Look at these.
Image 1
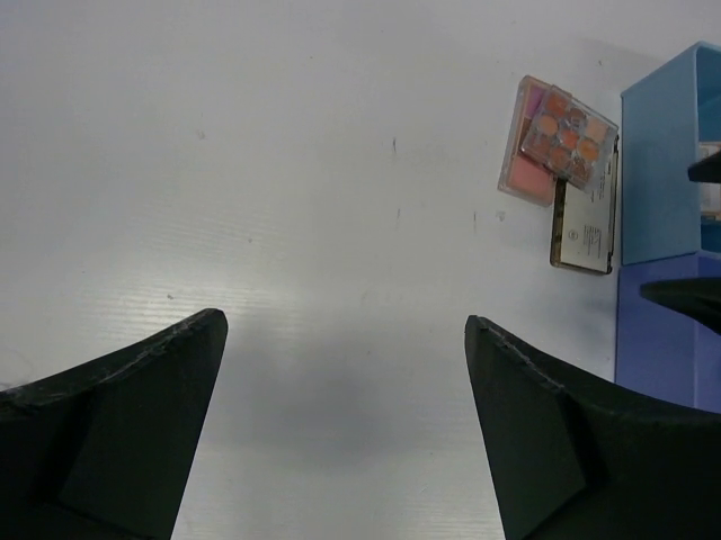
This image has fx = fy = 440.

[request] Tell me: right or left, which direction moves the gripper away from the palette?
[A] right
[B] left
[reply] B
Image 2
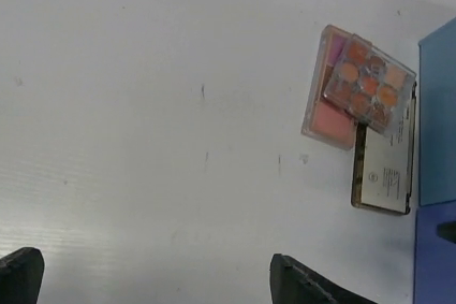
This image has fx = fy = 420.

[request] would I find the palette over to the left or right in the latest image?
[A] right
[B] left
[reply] A
